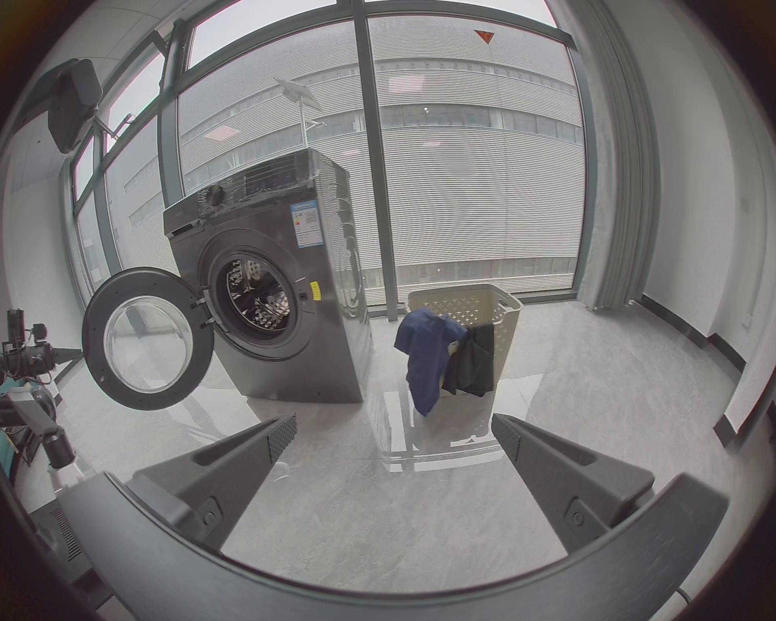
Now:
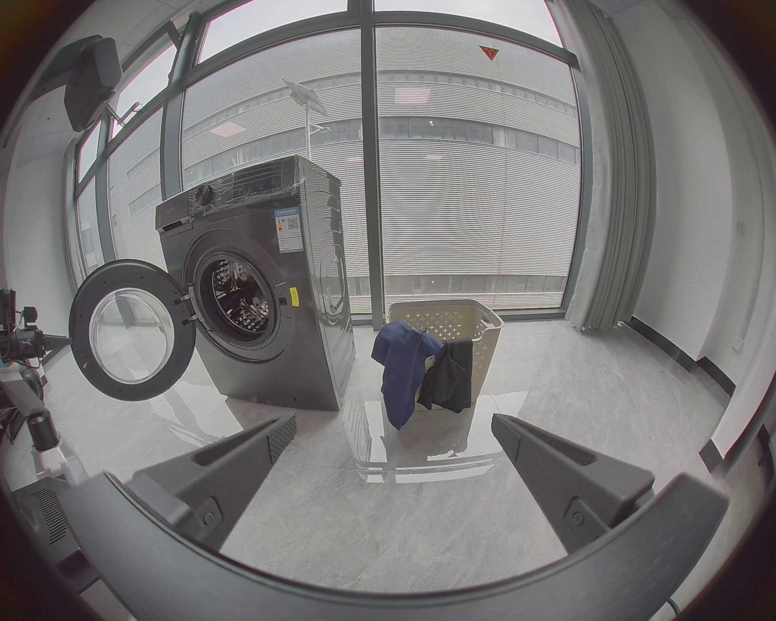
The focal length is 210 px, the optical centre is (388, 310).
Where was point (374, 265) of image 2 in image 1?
[386, 256]
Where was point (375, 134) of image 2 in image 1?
[377, 123]
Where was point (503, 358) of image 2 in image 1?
[519, 340]
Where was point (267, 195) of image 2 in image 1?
[282, 190]
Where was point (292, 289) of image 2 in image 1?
[313, 283]
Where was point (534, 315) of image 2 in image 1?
[547, 297]
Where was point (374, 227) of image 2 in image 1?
[383, 217]
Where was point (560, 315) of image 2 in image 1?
[572, 296]
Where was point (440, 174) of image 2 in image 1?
[445, 161]
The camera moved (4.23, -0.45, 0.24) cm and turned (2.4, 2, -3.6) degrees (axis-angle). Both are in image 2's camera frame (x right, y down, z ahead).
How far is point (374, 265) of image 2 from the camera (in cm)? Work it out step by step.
Same point in image 1: (386, 256)
Lens distortion: small
With the camera's turn undone = (386, 256) rotated by (-2.4, -2, 3.6) degrees = (382, 265)
Parallax in x = 382 - 374 = 8 px, too small to triangulate
Estimated depth: about 114.4 cm
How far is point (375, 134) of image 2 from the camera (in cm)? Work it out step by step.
Same point in image 1: (377, 123)
Lens distortion: too large to triangulate
Estimated depth: about 86.1 cm
